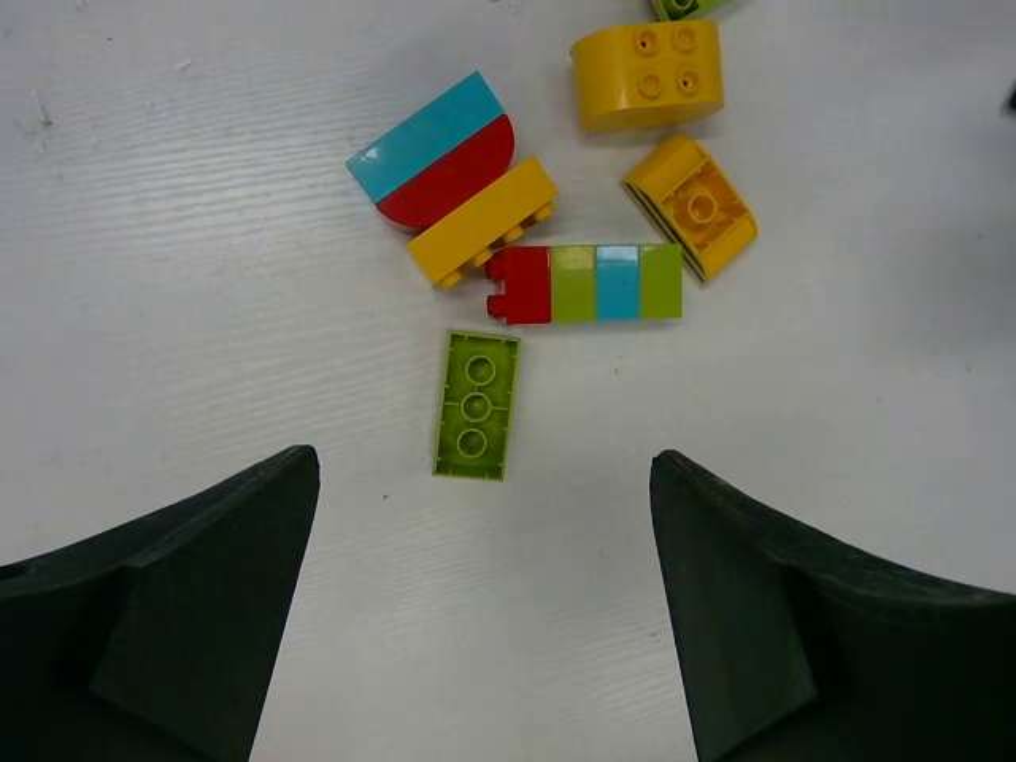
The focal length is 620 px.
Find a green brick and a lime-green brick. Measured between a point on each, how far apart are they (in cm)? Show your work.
Green brick: at (481, 364), depth ≈ 27.2 cm
Lime-green brick: at (573, 262), depth ≈ 25.3 cm
Offset in the image plane ≈ 5.6 cm
Depth offset = 27.2 - 25.3 = 1.9 cm
Distance = sqrt(offset in the image plane^2 + depth offset^2) = sqrt(5.6^2 + 1.9^2) = 5.9 cm
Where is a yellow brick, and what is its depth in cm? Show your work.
Position in the image: (496, 218)
Opposite edges: (422, 270), (548, 179)
Apparent size = sqrt((548 - 422)^2 + (270 - 179)^2) = 155 px
True size ≈ 6.2 cm
Depth = focal length * true size / apparent size = 620 * 6.2 / 155 = 24.8 cm
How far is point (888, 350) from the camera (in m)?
0.32
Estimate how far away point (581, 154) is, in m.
0.28
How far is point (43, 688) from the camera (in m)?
0.06
